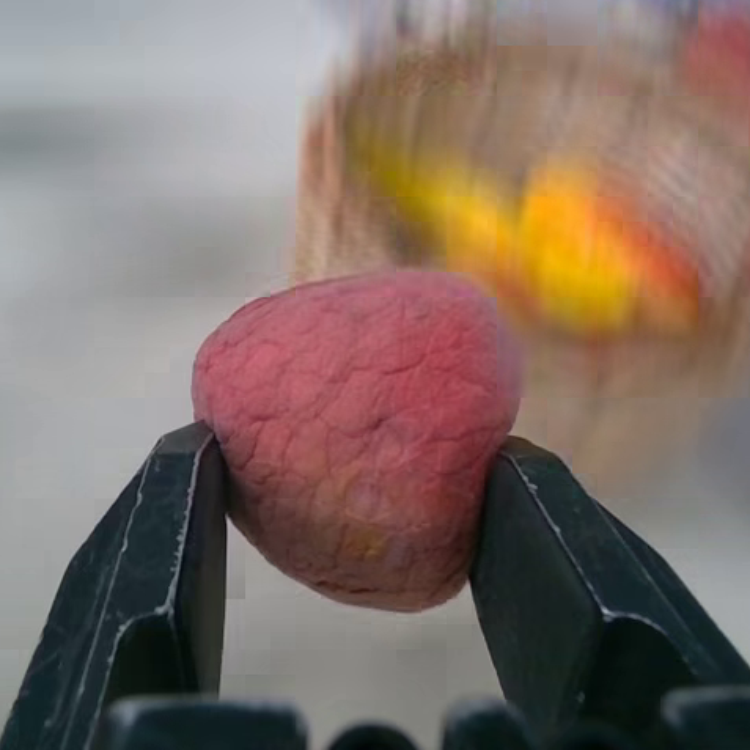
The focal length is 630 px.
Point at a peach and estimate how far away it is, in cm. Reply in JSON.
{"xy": [357, 437], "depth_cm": 7.9}
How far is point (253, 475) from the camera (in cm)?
8.3
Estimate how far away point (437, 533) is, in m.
0.080
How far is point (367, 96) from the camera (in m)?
0.274
